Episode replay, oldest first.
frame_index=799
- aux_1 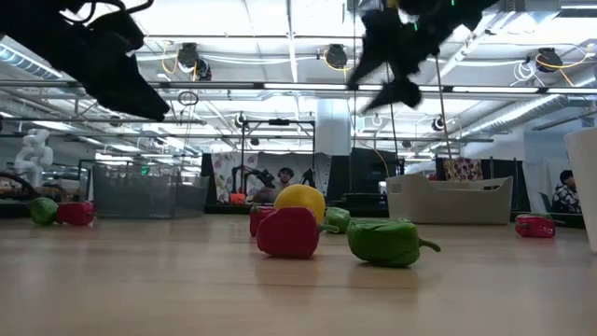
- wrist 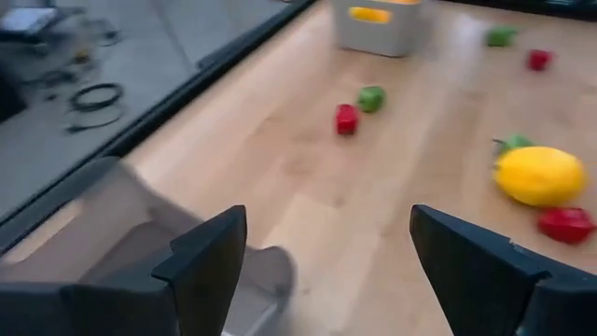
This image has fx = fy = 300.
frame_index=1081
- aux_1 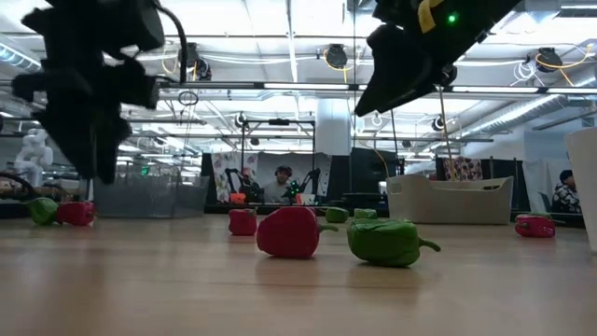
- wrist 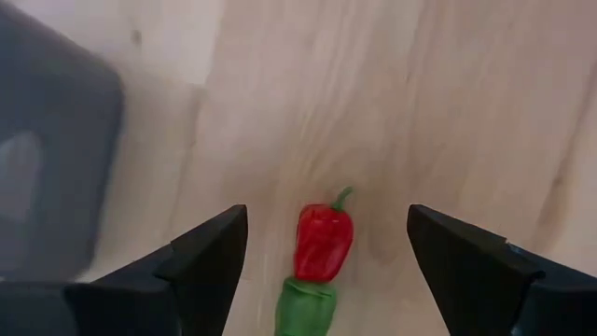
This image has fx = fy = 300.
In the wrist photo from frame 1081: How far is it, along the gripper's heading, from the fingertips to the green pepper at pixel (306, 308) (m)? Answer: Approximately 0.018 meters.
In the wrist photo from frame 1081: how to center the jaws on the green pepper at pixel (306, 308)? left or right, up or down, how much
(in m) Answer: Move the gripper 0.008 meters to the left and 0.057 meters down.
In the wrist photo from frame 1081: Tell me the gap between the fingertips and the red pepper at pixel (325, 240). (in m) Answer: The fingertips are 0.034 meters from the red pepper at pixel (325, 240).
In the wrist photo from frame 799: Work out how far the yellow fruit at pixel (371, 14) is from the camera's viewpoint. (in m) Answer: Maybe 0.436 meters.
